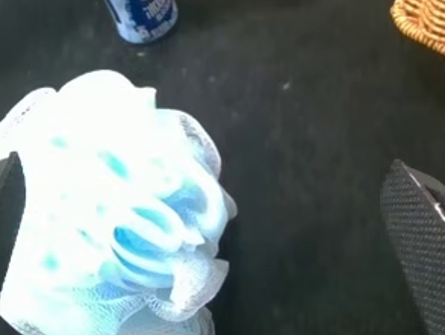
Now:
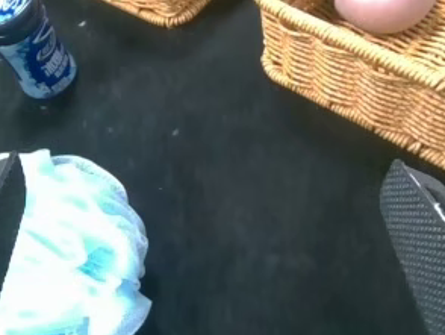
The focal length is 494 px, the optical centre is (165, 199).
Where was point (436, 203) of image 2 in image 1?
on the gripper
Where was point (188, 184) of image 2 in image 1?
[298, 143]
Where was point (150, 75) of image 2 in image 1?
[260, 23]
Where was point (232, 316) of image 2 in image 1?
[344, 291]
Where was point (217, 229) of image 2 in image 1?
[330, 195]
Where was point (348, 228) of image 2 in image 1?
out of view
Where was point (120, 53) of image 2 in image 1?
out of view
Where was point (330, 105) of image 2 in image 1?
out of view
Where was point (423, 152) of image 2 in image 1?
out of view
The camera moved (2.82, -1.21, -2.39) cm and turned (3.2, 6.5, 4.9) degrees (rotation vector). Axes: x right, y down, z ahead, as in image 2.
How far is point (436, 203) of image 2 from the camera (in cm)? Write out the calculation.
In image 1: it moves with the camera, so can't triangulate
Depth by eye ≈ 9.8 cm
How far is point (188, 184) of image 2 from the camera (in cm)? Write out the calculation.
In image 1: (298, 143)
Lens distortion: small
Without the rotation = (298, 143) rotated by (-3.2, -6.5, -4.9) degrees = (235, 163)
Disparity in x = 235 - 188 = 47 px
Pixels from centre = 235 - 165 = 70 px
Depth = (focal length * move right - pixels from centre * move ahead) / disparity = (494 * 2.82 - 70 * (-2.39)) / 47 = (1393.08 - (-167.3)) / 47 = 1560.38 / 47 = 33.2 cm
